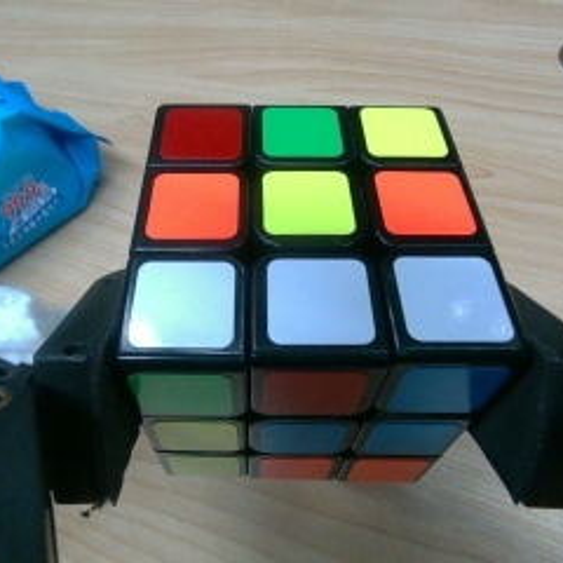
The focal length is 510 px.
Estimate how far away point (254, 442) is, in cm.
9.2
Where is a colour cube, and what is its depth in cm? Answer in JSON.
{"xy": [301, 235], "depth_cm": 8.0}
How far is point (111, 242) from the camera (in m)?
0.249
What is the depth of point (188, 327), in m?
0.073
